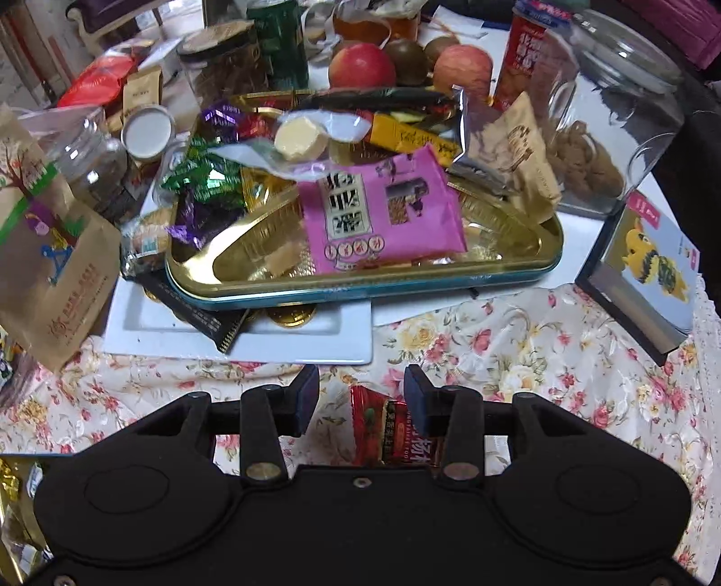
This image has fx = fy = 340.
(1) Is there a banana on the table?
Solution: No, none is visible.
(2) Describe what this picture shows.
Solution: A black two-fingered gripper reaches over a cluttered table with a floral cloth, where a gold tray of wrapped snacks sits among jars, fruit, bags and a small box with a yellow cartoon character.
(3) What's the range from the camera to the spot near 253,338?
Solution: In this image, the depth of the spot near 253,338 is roughly 0.233 m.
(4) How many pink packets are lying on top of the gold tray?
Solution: One
